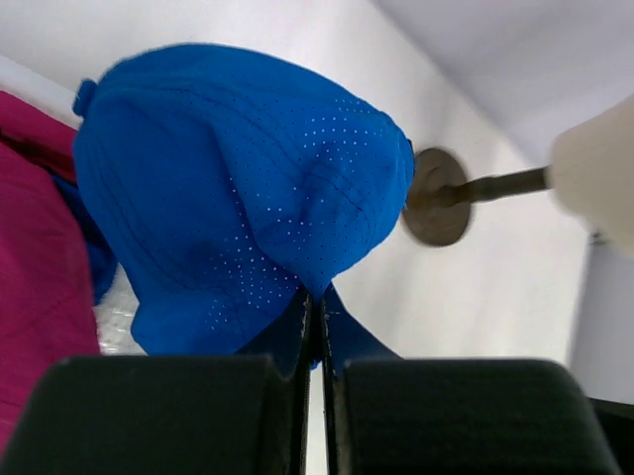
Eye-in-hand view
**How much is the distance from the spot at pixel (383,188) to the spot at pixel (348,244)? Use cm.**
2.8 centimetres.

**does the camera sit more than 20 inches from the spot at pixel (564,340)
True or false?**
True.

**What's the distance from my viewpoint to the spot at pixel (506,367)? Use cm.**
3.4 centimetres.

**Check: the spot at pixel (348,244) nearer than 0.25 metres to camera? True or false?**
True.

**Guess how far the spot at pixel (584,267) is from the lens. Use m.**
0.882 metres.

